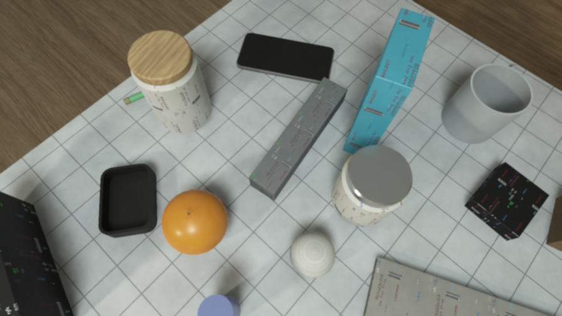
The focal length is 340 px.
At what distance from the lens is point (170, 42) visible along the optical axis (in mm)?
415

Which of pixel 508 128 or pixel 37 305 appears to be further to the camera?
pixel 508 128

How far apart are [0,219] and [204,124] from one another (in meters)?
0.269

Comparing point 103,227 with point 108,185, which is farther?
point 108,185

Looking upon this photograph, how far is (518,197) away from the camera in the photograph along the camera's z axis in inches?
18.17

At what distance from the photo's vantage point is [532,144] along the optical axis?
1.718 feet

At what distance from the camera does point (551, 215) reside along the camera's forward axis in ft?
1.573

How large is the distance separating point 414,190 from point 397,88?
199 millimetres

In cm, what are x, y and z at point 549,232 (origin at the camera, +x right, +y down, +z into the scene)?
(37.0, 10.2, 46.7)

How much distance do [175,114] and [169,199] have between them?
119mm

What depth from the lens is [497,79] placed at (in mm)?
496

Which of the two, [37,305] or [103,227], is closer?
[37,305]

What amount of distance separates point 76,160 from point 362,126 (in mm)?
412

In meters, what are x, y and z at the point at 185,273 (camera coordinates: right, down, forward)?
(-0.124, 0.149, 0.440)

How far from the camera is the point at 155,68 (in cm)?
40.0

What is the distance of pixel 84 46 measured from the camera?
5.679 feet

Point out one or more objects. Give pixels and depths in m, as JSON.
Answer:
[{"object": "box", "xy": [390, 79], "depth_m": 0.344}, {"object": "phone", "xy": [285, 57], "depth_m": 0.569}, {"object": "tray", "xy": [128, 200], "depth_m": 0.473}, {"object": "ball", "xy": [312, 254], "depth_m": 0.398}]

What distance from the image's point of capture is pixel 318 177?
49.5 centimetres
